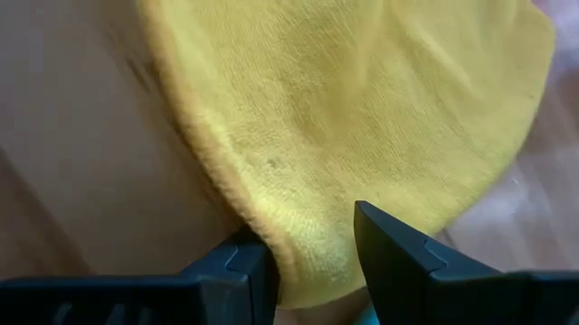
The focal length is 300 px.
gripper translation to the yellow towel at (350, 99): right: 0.6 in, up: 1.4 in and forward: 1.3 in
